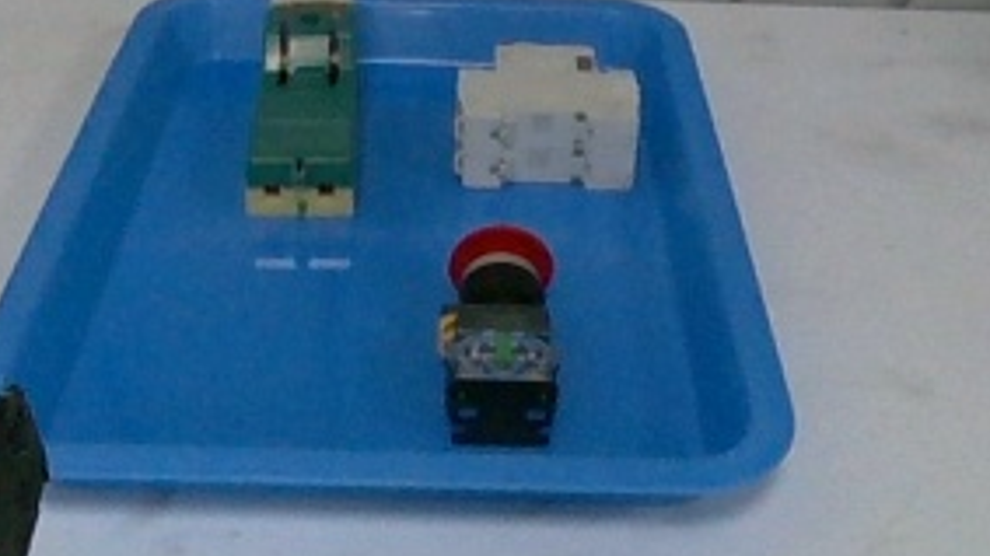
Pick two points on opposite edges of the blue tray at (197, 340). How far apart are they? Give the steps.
Real size ≈ 26.0 cm
Edge pixels: (34, 232), (747, 254)
Apparent size = sqrt((747 - 34)^2 + (254 - 232)^2) = 713 px
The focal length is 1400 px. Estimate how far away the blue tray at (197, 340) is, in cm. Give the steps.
Distance = focal length * real size / apparent size = 1400 * 26.0 / 713 = 51.1 cm
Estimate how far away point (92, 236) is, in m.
0.529
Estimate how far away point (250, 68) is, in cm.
67.6
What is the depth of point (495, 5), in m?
0.680
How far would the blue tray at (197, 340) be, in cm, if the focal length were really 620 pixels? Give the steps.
Distance = focal length * real size / apparent size = 620 * 26.0 / 713 = 22.6 cm
